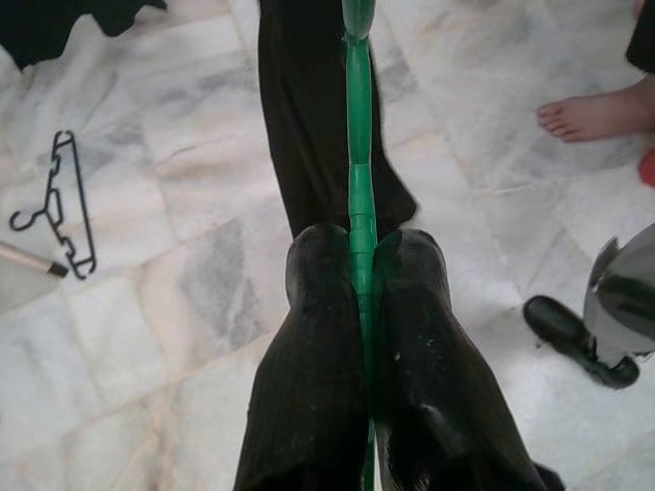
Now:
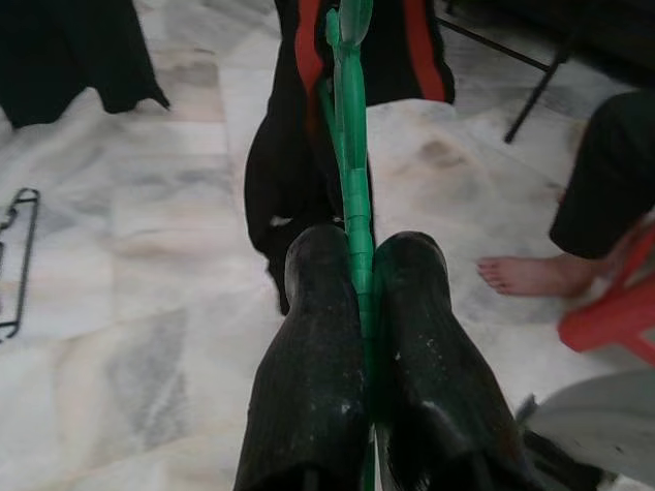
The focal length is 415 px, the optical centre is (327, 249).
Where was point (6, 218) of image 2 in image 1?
[53, 165]
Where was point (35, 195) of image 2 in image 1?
[70, 137]
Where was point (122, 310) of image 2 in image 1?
[180, 231]
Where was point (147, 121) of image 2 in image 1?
[151, 33]
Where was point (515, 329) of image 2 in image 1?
[586, 178]
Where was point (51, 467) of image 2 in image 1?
[159, 373]
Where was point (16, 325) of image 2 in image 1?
[92, 260]
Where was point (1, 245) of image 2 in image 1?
[56, 191]
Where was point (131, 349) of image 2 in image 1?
[198, 265]
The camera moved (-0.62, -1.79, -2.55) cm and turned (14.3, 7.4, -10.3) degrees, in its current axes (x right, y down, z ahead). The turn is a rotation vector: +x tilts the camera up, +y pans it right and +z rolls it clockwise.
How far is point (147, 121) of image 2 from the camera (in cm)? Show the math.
Same point in image 1: (151, 33)
Lens distortion: small
Corrected for the turn = (151, 33) rotated by (-14.3, -7.4, 10.3) degrees = (138, 113)
Parallax in x = 138 - 147 = -9 px, too small to triangulate
Depth by eye ~ 104.5 cm
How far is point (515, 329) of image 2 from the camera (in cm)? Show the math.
Same point in image 1: (586, 178)
Lens distortion: small
Corrected for the turn = (586, 178) rotated by (-14.3, -7.4, 10.3) degrees = (516, 323)
Parallax in y = 323 - 329 = -6 px, too small to triangulate
Depth by eye ~ 85.3 cm
